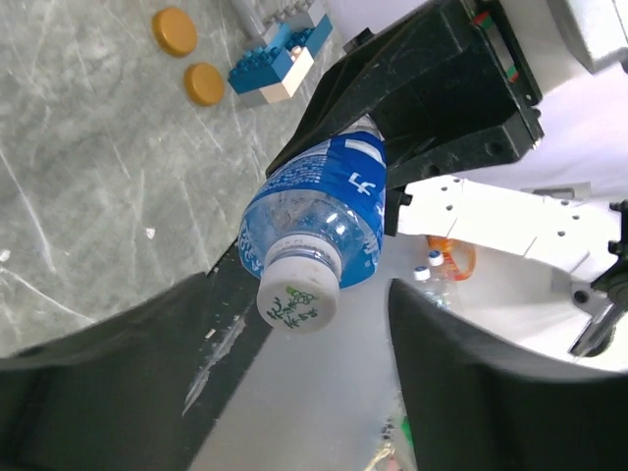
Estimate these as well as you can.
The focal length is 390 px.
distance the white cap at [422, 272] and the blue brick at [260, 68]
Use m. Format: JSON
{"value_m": 0.526}
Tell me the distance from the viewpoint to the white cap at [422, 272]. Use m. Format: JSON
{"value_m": 0.764}
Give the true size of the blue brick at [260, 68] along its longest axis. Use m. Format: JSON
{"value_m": 0.069}
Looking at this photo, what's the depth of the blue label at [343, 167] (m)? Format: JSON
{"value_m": 0.167}
